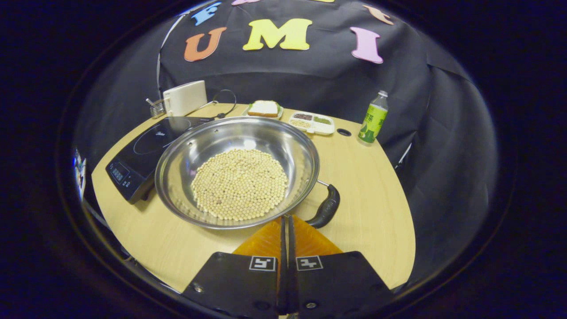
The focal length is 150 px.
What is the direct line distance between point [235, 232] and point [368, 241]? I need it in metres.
0.217 m.
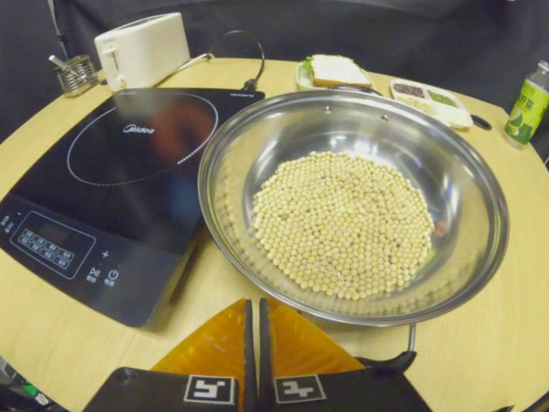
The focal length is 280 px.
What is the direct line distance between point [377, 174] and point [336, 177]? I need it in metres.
0.049 m.
